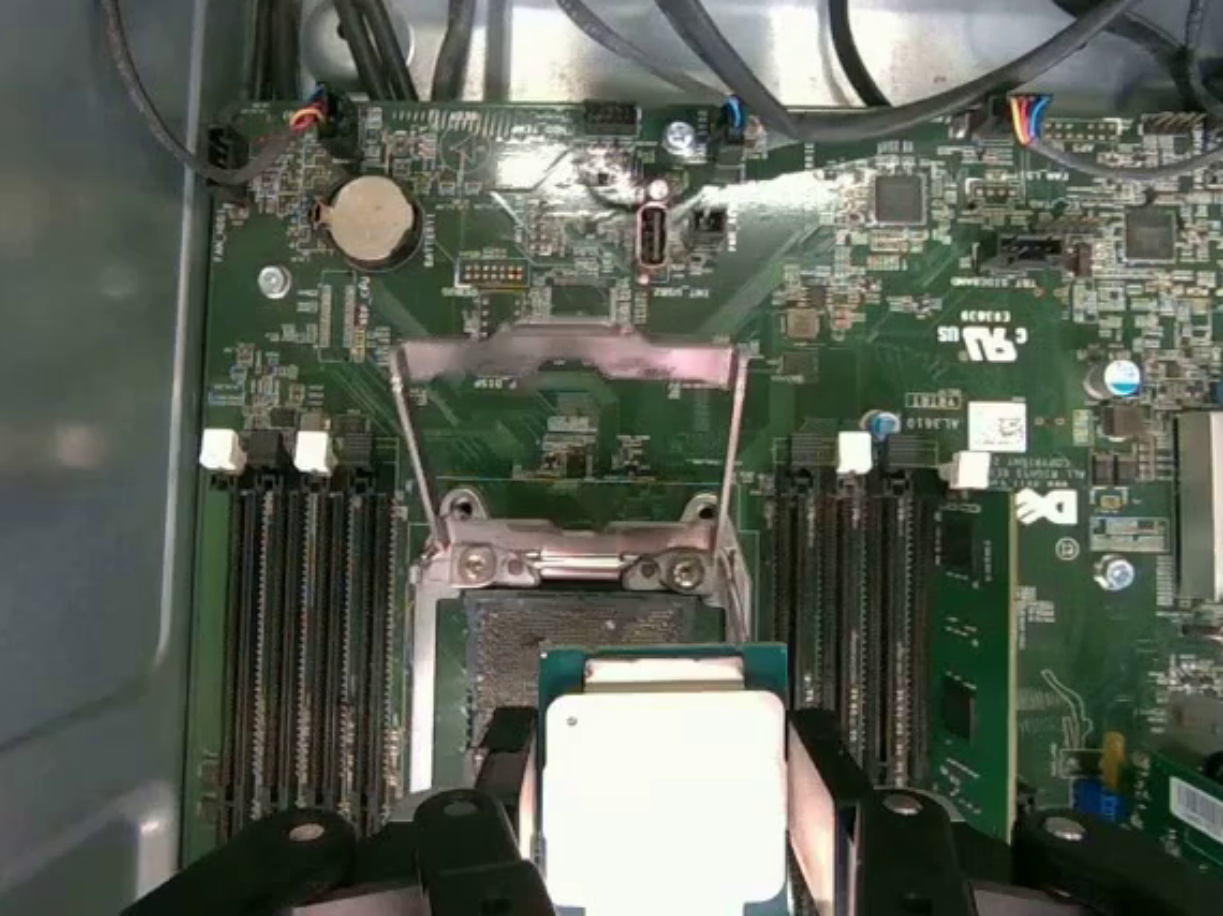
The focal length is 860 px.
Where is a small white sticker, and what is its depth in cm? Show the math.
Position in the image: (994, 421)
Edge pixels: (968, 426), (1026, 426)
Span in pixels = 1026 − 968 = 58 px
True span ≈ 1.3 cm
Depth = focal length × true span / span in pixels = 860 × 1.3 / 58 = 19.3 cm
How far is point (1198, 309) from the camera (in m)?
0.195
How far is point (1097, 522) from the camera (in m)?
0.192
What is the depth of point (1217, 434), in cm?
18.3
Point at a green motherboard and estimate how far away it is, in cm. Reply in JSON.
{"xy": [951, 299], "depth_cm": 19.6}
